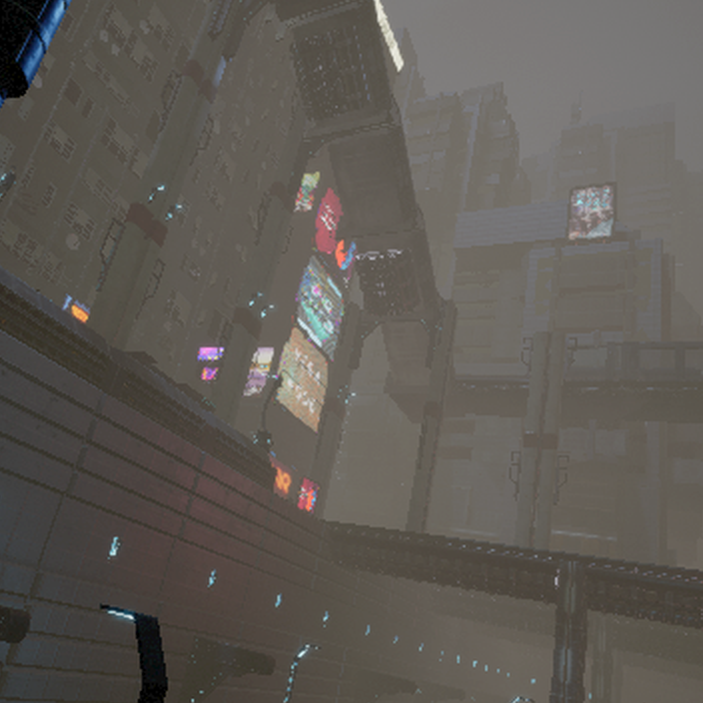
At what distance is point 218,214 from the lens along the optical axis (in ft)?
149

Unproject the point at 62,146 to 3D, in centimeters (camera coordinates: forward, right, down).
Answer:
(3319, -1537, -1081)

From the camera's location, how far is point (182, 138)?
32.1 m

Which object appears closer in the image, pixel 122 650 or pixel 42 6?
pixel 42 6

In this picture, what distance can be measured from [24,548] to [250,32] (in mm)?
42882

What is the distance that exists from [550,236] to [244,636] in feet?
187

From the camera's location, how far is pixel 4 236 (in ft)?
101

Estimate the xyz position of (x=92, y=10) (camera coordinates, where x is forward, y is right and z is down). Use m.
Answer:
(35.26, -14.44, -18.82)

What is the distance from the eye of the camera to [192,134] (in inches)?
1270

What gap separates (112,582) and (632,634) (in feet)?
129

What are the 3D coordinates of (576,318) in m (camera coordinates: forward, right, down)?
(63.39, 21.11, -2.96)

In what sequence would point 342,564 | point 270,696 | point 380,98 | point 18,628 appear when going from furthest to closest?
1. point 380,98
2. point 342,564
3. point 270,696
4. point 18,628

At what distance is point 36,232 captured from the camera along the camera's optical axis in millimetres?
31674

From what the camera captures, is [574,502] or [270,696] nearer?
[270,696]

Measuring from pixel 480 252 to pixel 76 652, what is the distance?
2546 inches

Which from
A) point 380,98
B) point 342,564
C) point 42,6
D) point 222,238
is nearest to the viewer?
point 42,6

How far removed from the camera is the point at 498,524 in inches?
2375

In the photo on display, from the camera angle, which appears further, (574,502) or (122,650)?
(574,502)

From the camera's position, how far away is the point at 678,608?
94.1 feet

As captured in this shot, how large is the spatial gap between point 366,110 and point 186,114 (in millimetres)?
12263

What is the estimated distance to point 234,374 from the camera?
115 ft

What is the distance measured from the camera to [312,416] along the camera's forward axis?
55251 millimetres

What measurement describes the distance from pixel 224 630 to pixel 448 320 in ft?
88.8
